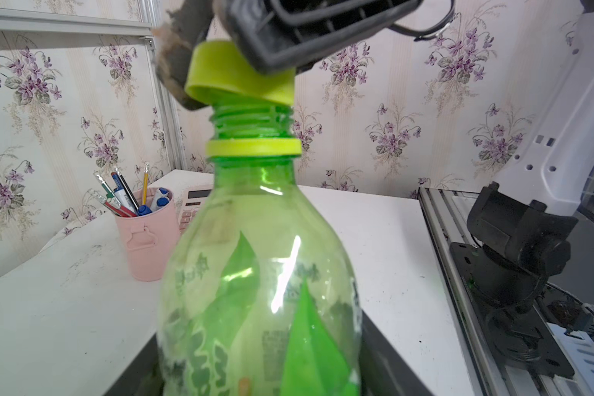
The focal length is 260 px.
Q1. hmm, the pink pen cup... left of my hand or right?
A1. left

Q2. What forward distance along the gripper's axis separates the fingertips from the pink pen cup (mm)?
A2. 244 mm

